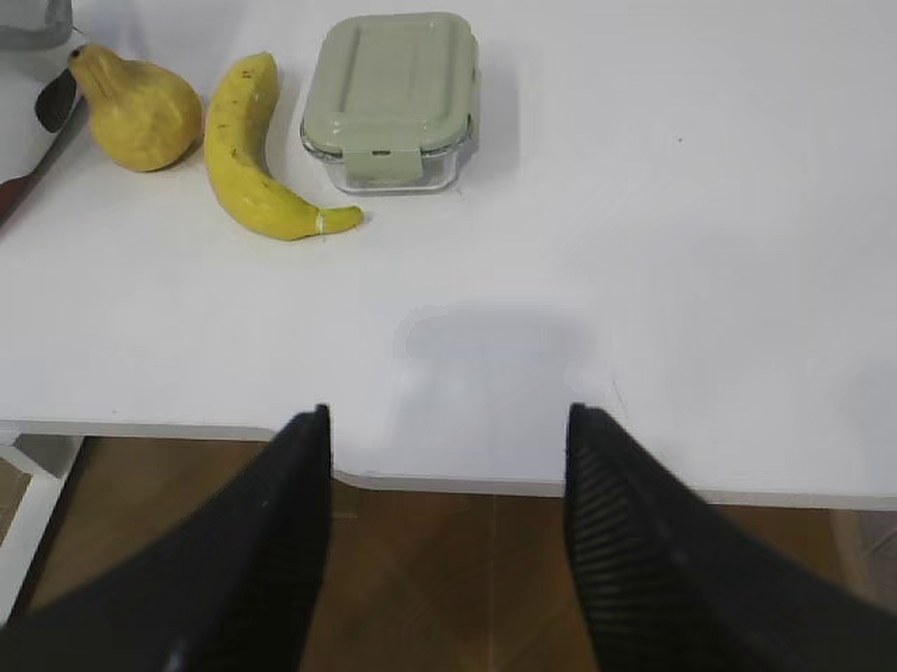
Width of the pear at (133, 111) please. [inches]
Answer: about 2.7 in
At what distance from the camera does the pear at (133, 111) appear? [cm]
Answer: about 44.5 cm
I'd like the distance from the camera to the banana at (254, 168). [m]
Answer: about 0.430 m
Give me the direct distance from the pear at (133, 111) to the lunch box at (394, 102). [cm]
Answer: about 17.1 cm
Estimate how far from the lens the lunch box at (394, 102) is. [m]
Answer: about 0.418 m
